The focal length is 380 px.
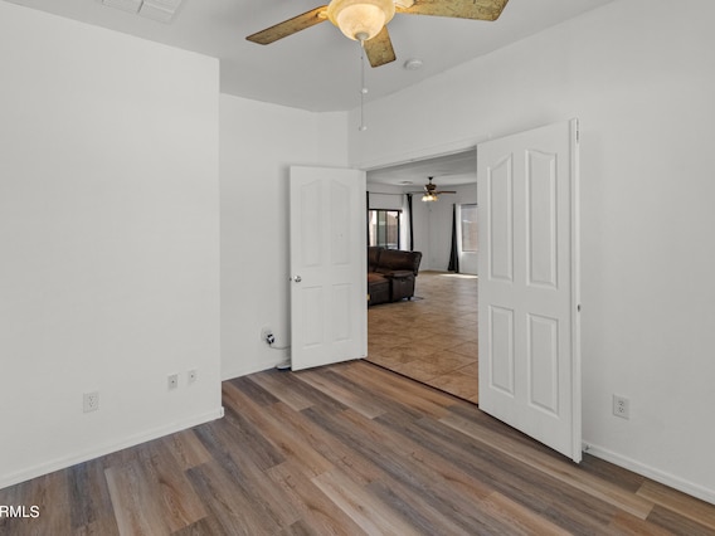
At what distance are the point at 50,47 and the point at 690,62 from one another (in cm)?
353

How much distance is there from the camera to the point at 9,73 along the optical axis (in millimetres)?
2095

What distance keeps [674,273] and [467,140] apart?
162 centimetres

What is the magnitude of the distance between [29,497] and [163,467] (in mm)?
638

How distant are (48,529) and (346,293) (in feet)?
9.23

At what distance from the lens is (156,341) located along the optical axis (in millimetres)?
2625

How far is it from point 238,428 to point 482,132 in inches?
111

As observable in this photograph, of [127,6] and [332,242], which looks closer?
[127,6]

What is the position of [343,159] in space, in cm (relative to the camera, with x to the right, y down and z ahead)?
(-16, -120, 416)

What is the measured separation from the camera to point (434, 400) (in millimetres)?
3107

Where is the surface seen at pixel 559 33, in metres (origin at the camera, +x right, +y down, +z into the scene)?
(1.28, -1.49, 2.41)

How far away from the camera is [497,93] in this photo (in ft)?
9.07

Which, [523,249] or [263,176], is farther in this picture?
[263,176]

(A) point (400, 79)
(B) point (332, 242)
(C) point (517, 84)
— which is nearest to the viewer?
(C) point (517, 84)

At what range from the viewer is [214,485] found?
6.81 ft

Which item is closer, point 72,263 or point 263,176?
point 72,263

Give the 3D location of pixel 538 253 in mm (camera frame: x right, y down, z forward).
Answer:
(1152, -92, 2427)

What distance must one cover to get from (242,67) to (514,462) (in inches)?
132

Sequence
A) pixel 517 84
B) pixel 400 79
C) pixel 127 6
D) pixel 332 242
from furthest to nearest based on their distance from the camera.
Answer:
pixel 332 242 > pixel 400 79 > pixel 517 84 > pixel 127 6

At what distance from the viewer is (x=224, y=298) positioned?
139 inches

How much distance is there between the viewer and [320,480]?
2108 millimetres

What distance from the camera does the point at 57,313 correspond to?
2.26 m

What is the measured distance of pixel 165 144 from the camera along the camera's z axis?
2.63 m
